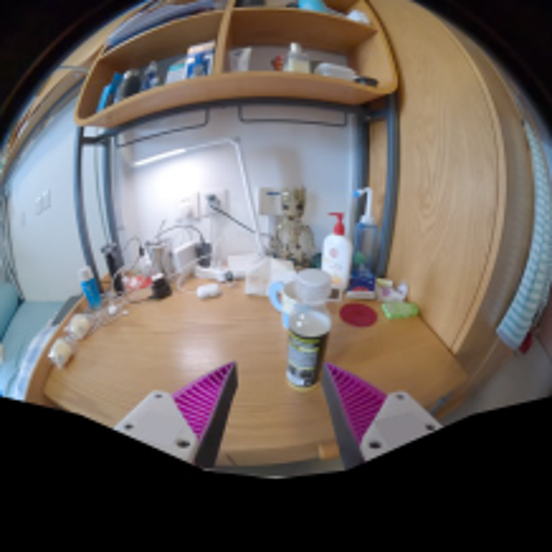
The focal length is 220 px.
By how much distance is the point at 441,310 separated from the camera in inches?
14.81

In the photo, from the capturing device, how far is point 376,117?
0.460 metres

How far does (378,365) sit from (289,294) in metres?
0.224

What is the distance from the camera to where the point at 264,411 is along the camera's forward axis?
0.274 meters

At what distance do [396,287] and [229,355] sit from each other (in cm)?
47.6

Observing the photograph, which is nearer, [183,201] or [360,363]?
[360,363]

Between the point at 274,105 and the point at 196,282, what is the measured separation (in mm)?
553

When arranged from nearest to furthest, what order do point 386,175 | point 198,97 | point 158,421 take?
point 158,421, point 198,97, point 386,175

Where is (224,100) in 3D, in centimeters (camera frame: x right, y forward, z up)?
(-13.4, 41.8, 45.3)

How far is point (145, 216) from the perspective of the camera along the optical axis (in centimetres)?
65.0

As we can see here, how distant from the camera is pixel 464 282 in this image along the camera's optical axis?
307 mm

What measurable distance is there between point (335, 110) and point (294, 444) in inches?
28.60

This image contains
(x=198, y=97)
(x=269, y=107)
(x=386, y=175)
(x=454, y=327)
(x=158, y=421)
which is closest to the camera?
(x=158, y=421)

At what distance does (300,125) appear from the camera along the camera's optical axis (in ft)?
1.928

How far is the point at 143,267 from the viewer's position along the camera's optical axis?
0.667 m

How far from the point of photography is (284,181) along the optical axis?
2.187 feet

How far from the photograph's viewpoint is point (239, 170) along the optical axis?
2.077 feet

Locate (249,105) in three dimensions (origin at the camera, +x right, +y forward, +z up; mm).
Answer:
(-69, 437, 439)

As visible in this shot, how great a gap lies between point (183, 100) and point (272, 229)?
0.496 meters

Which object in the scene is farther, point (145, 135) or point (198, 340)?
point (145, 135)

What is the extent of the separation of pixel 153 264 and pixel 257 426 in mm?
529

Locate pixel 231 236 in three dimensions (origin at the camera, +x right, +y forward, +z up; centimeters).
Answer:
(-14.9, 72.8, 13.2)

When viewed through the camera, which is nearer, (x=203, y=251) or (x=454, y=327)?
(x=454, y=327)
